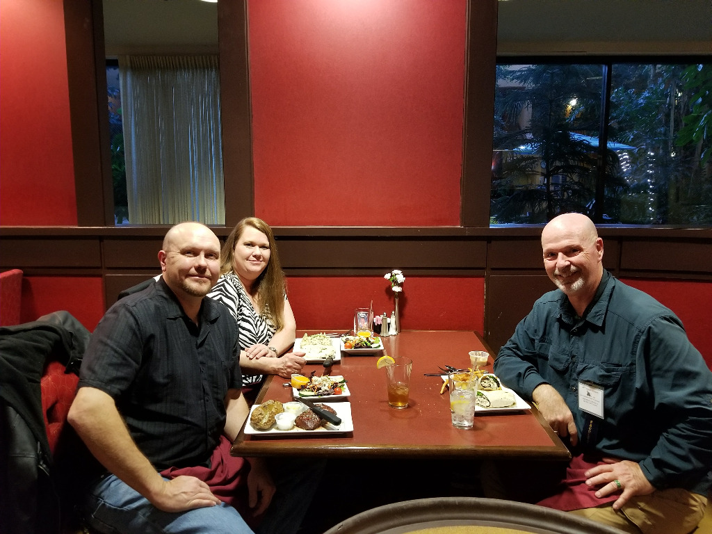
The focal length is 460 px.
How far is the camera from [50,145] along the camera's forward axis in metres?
2.87

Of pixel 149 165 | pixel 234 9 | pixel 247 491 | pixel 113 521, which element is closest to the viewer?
pixel 113 521

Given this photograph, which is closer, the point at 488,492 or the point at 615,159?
the point at 488,492

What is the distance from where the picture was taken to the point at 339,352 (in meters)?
2.19

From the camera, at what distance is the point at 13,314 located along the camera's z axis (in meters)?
2.79

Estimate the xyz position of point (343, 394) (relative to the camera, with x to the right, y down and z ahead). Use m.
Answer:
(-0.04, 0.46, 1.64)

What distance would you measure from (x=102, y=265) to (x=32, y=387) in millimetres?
1791

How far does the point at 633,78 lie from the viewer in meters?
4.91

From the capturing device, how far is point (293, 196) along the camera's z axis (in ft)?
9.35

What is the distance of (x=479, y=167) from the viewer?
2773 millimetres

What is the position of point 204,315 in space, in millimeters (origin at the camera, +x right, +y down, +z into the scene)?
(-550, 175, 1652)

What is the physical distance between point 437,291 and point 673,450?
160 cm

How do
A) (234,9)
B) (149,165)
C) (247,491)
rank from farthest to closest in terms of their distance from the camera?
1. (149,165)
2. (234,9)
3. (247,491)

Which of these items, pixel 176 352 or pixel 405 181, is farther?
pixel 405 181

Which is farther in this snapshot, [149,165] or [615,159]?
[149,165]

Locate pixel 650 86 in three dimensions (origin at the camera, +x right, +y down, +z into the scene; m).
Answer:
(3.17, -1.94, 4.91)

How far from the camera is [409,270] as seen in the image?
2.86 metres

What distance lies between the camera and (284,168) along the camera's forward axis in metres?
2.83

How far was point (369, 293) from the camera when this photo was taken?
2.88 meters

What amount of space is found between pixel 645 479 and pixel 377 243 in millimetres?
1804

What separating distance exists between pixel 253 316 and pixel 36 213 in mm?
1754

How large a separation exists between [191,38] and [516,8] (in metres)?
3.89

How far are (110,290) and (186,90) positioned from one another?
438 centimetres
